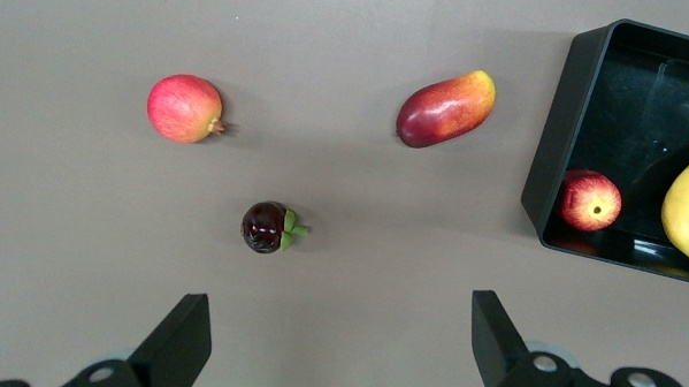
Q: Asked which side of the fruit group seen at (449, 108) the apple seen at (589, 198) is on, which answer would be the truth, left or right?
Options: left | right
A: right
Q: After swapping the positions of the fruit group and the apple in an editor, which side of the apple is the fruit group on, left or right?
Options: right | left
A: right
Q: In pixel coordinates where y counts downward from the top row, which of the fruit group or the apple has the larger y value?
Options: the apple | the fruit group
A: the apple
